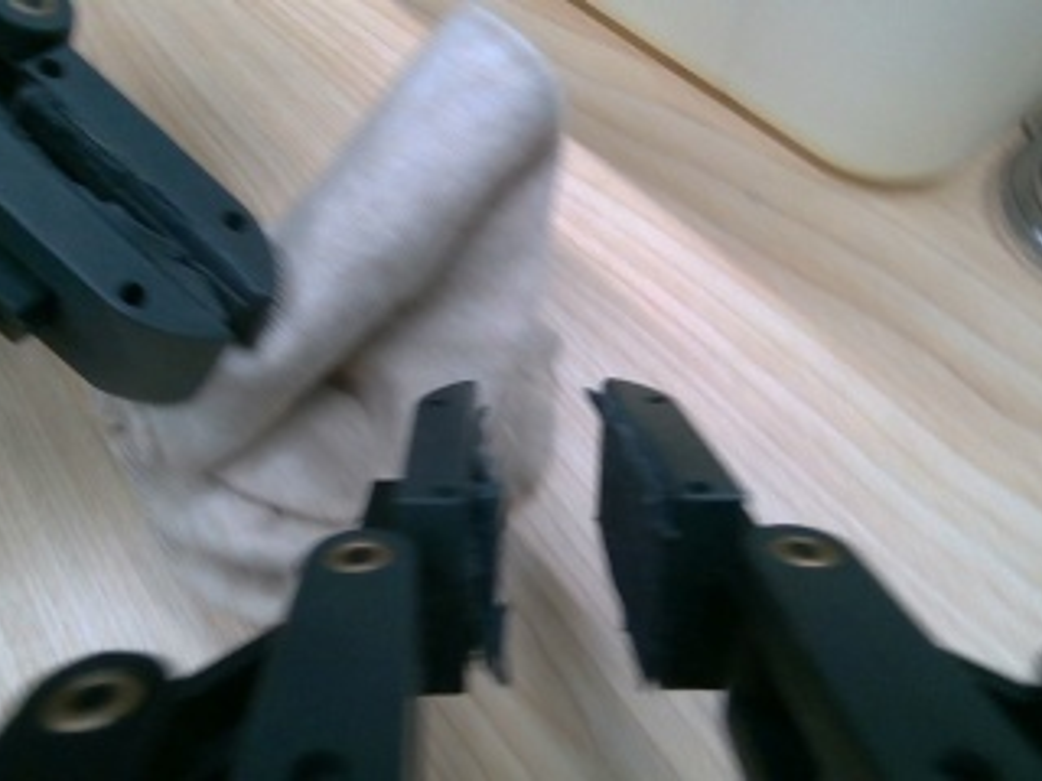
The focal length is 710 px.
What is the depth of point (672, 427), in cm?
8.2
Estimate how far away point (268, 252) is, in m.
0.094
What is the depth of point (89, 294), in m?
0.078
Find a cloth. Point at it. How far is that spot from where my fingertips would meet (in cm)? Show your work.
Where the fingertips would meet: at (536, 431), depth ≈ 11.2 cm
Cloth: at (411, 242), depth ≈ 9.1 cm
Ahead = object depth − fingertip depth = 9.1 − 11.2 = -2.1 cm
Right of the fingertips ≈ -1.8 cm
Down from the fingertips ≈ -2.6 cm
Straight-line distance = √(ahead² + right² + down²) = √((-2.1)² + (-1.8)² + (-2.6)²) = 3.8 cm
